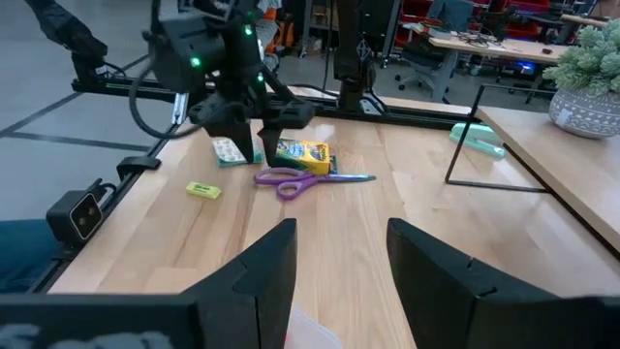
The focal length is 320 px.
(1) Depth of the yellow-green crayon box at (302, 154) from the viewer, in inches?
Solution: Roughly 21.1 inches
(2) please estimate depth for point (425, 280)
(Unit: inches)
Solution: Roughly 3.0 inches
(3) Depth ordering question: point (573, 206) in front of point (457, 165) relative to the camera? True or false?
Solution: True
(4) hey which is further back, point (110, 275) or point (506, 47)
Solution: Point (506, 47)
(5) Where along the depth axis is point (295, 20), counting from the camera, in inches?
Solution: Roughly 145.5 inches
